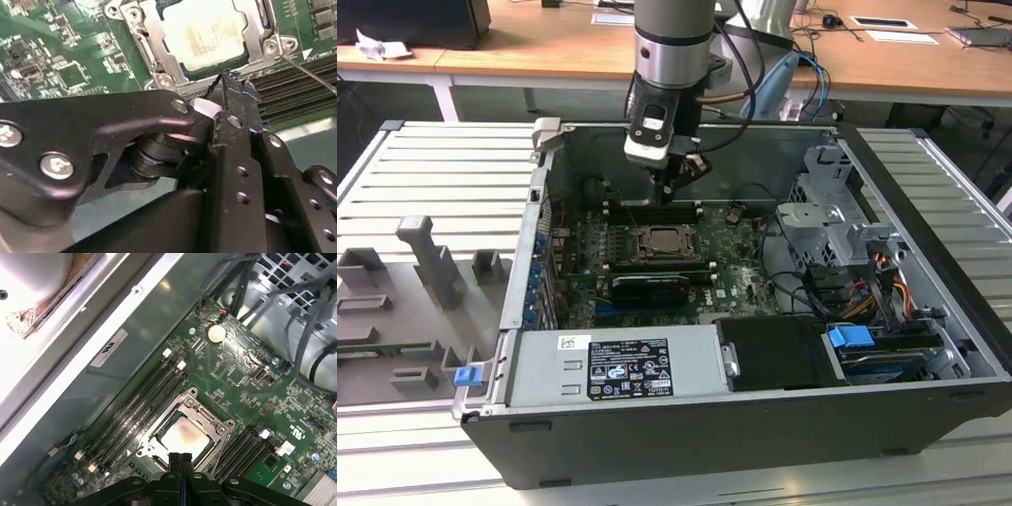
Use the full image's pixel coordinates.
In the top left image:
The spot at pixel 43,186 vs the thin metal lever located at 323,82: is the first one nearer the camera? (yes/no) yes
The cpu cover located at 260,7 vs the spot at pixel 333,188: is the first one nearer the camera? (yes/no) no
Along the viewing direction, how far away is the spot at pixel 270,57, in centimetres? approximately 22.4 cm
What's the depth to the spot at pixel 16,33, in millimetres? approximately 232 mm
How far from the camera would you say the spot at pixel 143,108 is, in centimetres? approximately 10.2 cm
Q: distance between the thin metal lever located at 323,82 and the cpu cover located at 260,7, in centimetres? approximately 6.8 cm
